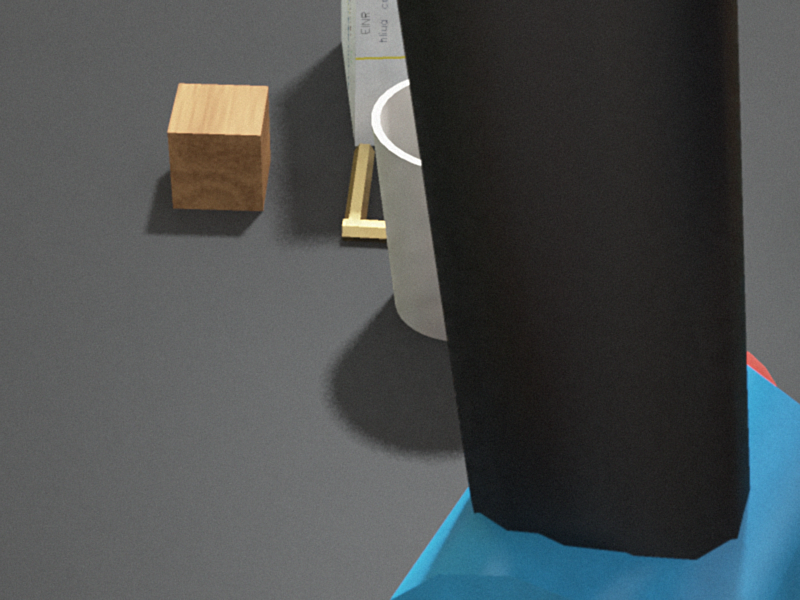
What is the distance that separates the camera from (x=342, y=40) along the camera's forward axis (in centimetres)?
83.9

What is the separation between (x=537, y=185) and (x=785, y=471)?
12.3 cm

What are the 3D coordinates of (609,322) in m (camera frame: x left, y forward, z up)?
(-0.040, 0.319, -0.004)

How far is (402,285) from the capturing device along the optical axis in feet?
2.17

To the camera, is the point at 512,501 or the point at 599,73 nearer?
the point at 599,73

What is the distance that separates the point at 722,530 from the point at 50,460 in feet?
1.03

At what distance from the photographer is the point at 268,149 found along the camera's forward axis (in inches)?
29.50

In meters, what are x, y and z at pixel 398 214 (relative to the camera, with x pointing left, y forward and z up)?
(0.001, 0.633, 0.032)

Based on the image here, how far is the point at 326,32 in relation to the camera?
85.4 centimetres

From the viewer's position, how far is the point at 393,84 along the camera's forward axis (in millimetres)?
753

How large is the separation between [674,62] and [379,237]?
16.60 inches

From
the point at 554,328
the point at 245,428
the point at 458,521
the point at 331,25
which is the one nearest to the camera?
the point at 554,328

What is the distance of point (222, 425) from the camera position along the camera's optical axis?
24.61 inches

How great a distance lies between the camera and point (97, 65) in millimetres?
824

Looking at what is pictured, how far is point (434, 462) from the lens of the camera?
24.11 inches

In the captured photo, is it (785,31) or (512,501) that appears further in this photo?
(785,31)
